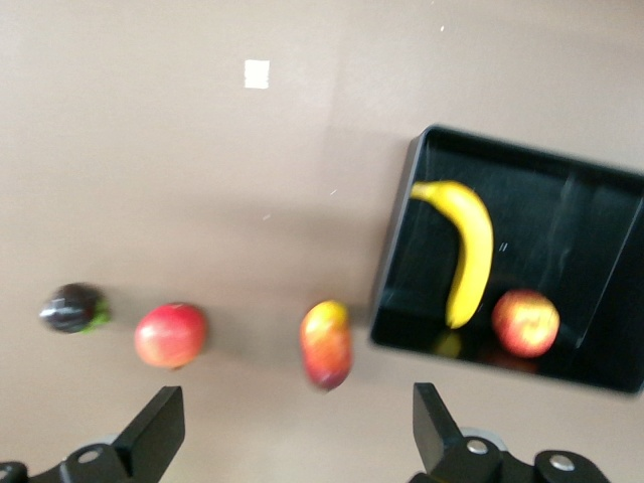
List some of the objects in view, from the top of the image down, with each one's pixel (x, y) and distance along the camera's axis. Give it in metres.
white square paper: [257, 71], 0.447 m
yellow banana: [467, 211], 0.441 m
black tray: [570, 230], 0.490 m
purple eggplant: [74, 307], 0.472 m
red apple: [524, 321], 0.457 m
red apple: [325, 335], 0.475 m
red apple: [171, 336], 0.468 m

